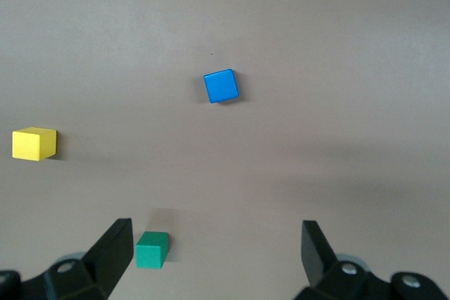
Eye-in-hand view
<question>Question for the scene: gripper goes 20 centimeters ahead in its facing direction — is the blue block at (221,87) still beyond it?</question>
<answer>Yep</answer>
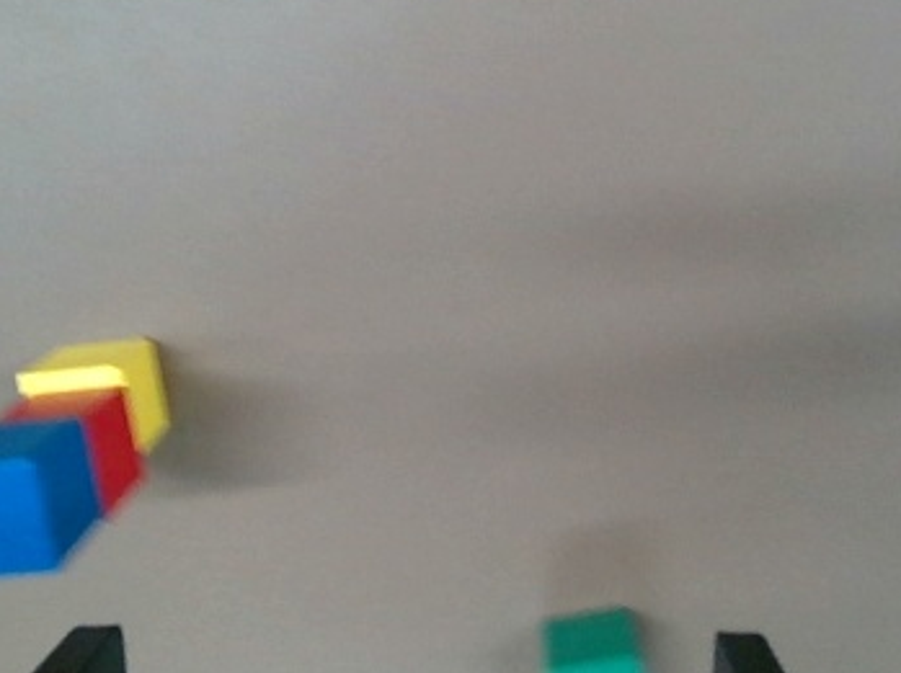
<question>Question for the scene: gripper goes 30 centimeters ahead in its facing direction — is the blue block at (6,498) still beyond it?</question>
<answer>Nope</answer>
